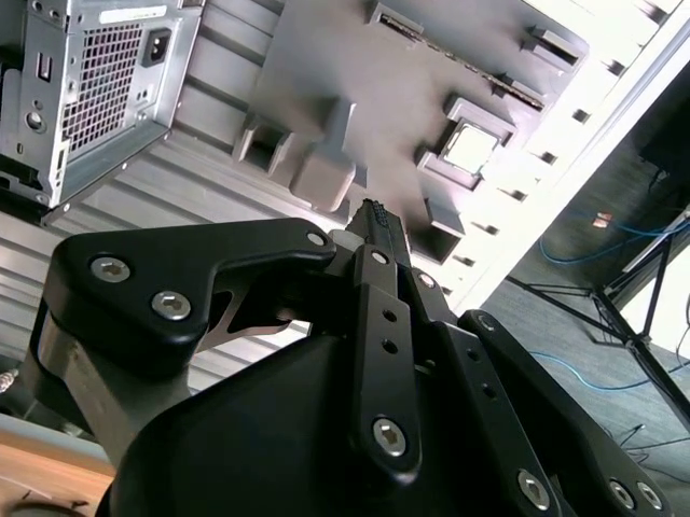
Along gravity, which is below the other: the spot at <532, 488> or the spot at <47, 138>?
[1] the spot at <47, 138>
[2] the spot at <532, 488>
[1] the spot at <47, 138>
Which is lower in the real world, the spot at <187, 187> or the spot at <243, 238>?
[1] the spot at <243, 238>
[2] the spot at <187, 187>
[2] the spot at <187, 187>
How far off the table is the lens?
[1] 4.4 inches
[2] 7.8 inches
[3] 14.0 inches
[3] 14.0 inches
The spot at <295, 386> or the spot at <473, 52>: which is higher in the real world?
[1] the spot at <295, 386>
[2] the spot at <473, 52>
[1] the spot at <295, 386>
